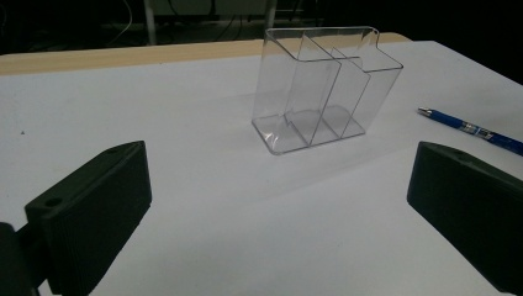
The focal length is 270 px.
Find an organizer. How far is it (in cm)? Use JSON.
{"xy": [327, 77], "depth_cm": 21.8}
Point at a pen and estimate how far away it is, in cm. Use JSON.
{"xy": [502, 141], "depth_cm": 32.9}
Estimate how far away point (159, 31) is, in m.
1.771
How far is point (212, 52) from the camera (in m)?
0.442
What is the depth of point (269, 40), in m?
0.223
